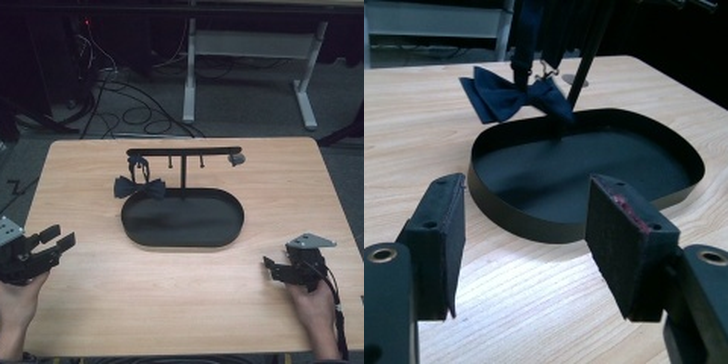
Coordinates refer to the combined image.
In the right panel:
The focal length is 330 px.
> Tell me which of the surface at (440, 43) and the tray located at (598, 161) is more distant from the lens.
the surface at (440, 43)
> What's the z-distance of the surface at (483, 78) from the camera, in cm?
29.6 centimeters
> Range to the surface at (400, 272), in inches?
2.4 inches
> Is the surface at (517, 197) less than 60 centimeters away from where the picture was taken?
yep
